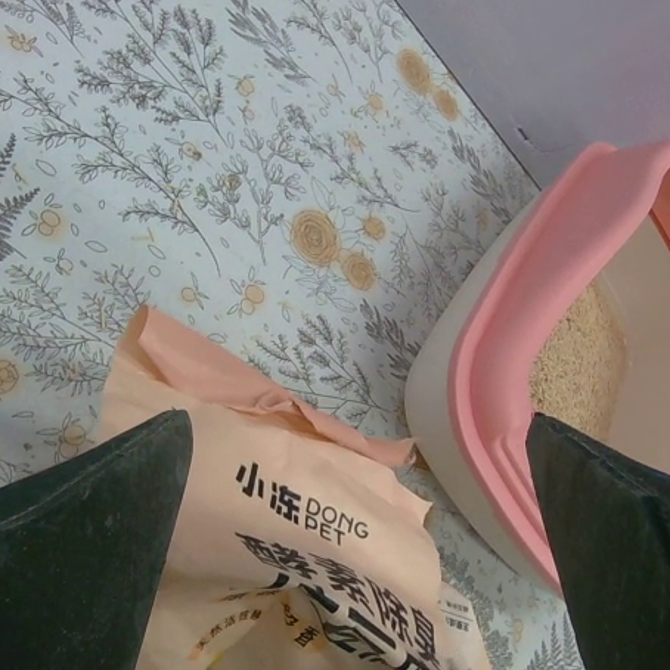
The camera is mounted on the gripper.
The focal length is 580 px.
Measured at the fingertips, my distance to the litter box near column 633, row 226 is three hundred nine millimetres.
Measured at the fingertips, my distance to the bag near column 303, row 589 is fifty-eight millimetres.
